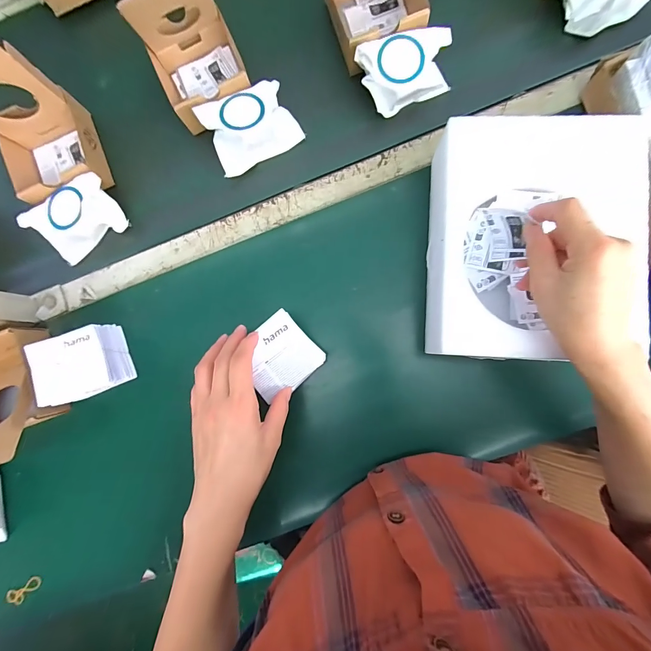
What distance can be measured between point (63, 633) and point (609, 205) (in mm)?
2153

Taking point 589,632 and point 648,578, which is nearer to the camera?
point 589,632

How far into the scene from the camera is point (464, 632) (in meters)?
0.176

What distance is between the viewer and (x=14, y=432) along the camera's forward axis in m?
0.355

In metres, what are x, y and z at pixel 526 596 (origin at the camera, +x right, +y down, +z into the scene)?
(0.115, 0.156, 0.188)

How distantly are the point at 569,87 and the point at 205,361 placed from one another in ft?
1.702

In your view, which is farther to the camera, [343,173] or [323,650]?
[343,173]

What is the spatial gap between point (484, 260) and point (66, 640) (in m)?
2.040

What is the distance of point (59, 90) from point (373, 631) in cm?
61.4

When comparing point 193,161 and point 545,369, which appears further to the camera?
point 193,161

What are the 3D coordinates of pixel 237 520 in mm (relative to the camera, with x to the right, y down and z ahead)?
(-74, 164, 275)

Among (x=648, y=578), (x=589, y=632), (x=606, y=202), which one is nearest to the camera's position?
(x=589, y=632)

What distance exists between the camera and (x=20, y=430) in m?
0.360

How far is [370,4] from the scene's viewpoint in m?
0.422

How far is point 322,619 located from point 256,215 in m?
0.397

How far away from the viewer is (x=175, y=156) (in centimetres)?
44.2

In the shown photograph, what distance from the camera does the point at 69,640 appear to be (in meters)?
1.311

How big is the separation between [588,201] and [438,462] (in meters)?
0.304

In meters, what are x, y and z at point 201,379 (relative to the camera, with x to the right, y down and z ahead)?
(-0.117, 0.051, 0.311)

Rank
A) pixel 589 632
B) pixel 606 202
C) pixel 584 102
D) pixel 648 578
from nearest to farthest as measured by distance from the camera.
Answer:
pixel 589 632, pixel 648 578, pixel 606 202, pixel 584 102

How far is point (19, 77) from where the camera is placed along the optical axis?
1.183 feet

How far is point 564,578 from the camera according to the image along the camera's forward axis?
19.4cm

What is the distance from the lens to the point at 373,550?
0.764 feet
